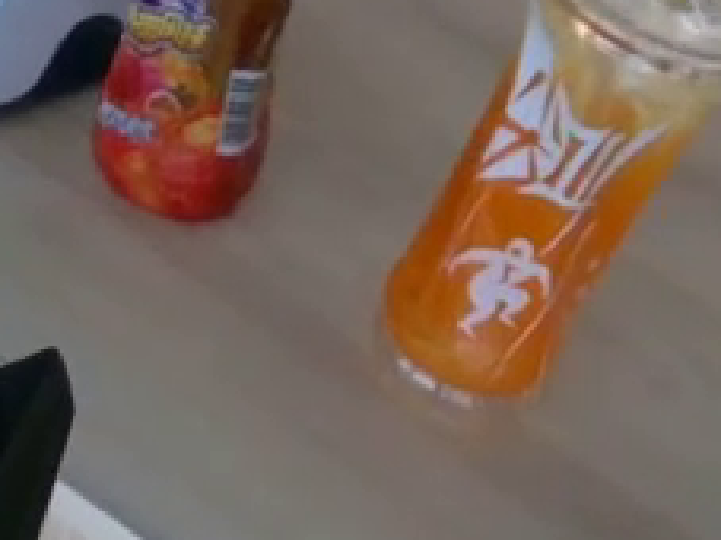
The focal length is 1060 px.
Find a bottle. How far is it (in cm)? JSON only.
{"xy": [649, 14], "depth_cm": 27.7}
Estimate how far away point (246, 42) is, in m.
0.362
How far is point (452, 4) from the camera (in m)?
0.595
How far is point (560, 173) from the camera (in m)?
0.313
